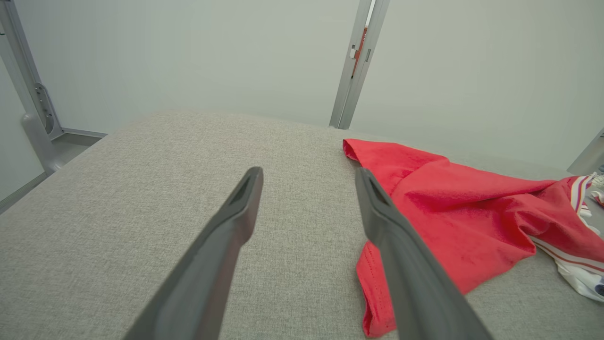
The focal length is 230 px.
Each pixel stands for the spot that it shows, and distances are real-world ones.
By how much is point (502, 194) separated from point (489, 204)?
0.020m

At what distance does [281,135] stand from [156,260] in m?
0.265

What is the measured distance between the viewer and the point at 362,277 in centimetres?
19.6

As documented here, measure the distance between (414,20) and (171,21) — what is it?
67.8cm

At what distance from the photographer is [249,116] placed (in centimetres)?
46.9

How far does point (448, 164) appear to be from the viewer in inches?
13.28

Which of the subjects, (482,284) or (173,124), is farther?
(173,124)

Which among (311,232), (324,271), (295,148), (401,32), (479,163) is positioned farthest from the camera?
(401,32)

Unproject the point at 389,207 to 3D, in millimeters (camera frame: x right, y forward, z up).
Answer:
(31, 82, -16)

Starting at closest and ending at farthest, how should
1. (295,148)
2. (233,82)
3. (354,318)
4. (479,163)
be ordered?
1. (354,318)
2. (295,148)
3. (479,163)
4. (233,82)

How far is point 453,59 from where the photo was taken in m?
0.675

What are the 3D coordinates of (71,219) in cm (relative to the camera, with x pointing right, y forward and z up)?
(-22.2, 21.3, -5.5)

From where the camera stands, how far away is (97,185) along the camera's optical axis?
25.4 cm

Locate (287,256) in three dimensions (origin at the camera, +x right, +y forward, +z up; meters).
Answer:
(-0.013, 0.215, -0.087)

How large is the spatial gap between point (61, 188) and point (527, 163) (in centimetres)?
85.2

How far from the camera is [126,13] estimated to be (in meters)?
0.621

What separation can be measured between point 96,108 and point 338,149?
0.876m

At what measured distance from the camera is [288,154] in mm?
351

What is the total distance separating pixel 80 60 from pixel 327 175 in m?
0.880

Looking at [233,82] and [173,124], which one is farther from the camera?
[233,82]

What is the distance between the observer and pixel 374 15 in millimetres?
623

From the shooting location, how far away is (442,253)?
22.9cm

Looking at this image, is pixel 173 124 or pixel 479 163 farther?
pixel 479 163
